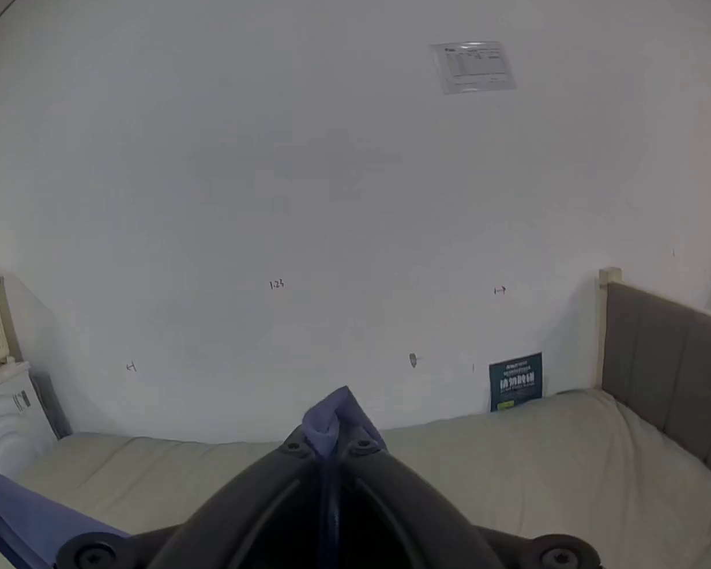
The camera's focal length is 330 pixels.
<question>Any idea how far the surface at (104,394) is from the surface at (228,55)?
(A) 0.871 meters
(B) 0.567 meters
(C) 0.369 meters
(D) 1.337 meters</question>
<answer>(D)</answer>
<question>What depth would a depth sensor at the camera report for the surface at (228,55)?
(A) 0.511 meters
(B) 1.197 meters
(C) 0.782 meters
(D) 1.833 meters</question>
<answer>(C)</answer>
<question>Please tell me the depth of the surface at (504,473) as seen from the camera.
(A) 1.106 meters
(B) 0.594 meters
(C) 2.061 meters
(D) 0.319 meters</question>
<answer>(B)</answer>
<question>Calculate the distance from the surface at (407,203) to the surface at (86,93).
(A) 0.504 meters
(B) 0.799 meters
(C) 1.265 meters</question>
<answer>(C)</answer>
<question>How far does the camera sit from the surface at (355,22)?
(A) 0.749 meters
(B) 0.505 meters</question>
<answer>(A)</answer>
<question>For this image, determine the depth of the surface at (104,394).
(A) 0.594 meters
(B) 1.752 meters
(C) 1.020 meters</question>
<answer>(C)</answer>
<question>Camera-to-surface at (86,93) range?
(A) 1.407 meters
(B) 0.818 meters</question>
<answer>(B)</answer>
